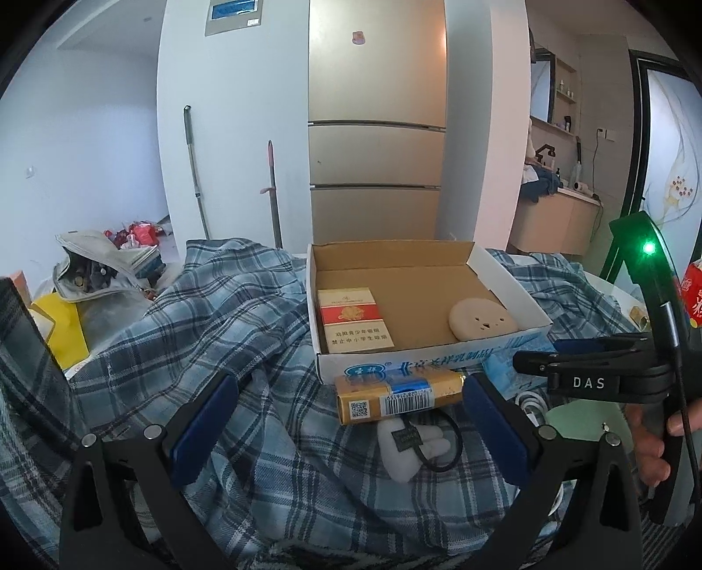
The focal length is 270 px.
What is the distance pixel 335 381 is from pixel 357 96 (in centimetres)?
94.5

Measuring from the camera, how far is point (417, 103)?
77.7cm

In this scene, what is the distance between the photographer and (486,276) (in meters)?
0.34

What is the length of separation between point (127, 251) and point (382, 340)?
0.43 m

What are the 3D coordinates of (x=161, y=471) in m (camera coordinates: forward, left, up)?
(0.045, 0.048, -0.045)

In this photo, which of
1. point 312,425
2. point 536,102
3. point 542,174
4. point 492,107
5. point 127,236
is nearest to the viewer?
point 312,425

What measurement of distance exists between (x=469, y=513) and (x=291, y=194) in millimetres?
1529

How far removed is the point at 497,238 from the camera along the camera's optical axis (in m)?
1.22

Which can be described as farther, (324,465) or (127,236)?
(127,236)

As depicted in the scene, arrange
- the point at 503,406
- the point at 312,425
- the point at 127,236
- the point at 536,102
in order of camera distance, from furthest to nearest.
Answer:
1. the point at 127,236
2. the point at 536,102
3. the point at 312,425
4. the point at 503,406

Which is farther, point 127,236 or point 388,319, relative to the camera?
point 127,236

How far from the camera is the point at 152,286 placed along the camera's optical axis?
12.42 inches

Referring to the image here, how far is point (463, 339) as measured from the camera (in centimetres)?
24.2

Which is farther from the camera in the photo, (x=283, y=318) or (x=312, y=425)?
(x=283, y=318)

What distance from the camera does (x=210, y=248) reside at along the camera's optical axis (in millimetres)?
343

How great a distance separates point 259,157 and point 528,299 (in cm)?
143.4

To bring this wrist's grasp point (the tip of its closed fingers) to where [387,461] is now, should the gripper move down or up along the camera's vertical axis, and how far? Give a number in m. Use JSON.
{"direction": "down", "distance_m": 0.065}

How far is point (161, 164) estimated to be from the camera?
45.68 inches

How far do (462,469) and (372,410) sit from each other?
82 millimetres

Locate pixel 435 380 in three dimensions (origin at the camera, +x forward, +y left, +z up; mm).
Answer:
(161, -54, -54)

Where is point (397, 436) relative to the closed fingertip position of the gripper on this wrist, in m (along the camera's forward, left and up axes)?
(0.014, -0.028, -0.050)

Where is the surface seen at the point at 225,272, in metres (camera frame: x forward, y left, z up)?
(0.312, 0.157, 0.029)

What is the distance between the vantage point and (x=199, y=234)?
4.781ft

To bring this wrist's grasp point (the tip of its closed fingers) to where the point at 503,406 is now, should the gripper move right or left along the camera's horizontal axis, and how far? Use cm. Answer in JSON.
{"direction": "right", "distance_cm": 5.3}

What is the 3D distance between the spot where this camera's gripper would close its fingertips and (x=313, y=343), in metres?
0.07

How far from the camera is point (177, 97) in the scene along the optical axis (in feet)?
3.14

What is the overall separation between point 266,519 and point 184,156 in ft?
5.47
